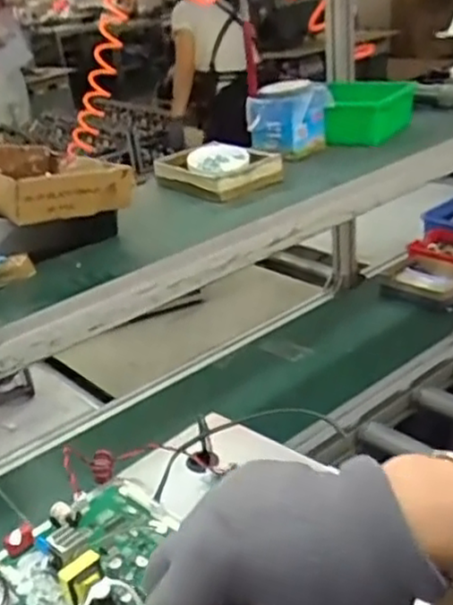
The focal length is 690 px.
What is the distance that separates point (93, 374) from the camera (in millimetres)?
1407

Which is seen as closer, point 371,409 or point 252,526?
point 252,526

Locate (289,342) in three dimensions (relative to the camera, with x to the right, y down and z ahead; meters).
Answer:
(0.132, 0.087, 1.455)

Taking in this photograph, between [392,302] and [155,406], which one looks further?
[392,302]

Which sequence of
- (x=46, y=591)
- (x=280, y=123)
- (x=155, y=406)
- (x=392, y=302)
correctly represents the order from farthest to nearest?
1. (x=392, y=302)
2. (x=155, y=406)
3. (x=280, y=123)
4. (x=46, y=591)

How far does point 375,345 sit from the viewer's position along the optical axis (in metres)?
1.453

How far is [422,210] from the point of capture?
6.086 feet

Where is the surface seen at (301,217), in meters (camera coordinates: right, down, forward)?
(0.110, -0.123, 1.041)

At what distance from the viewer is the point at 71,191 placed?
2.770 feet

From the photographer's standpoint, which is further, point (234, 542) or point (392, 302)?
point (392, 302)

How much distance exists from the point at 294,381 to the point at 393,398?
0.219 m

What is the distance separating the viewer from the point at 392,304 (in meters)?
1.598

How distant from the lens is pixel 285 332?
1503mm

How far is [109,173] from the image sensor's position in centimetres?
87.4

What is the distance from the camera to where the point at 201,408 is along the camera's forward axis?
1385 mm

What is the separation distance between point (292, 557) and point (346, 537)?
0.076 feet

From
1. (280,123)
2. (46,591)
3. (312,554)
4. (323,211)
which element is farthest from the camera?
(280,123)

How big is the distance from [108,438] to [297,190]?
1.825ft

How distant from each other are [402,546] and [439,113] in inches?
51.67

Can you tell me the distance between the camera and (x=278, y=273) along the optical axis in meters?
1.730

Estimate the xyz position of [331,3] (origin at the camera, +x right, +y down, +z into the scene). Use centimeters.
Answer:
(19.3, -54.9, 134.0)

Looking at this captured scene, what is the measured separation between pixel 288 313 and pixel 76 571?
1220 millimetres

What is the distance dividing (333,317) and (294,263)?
31.4 centimetres
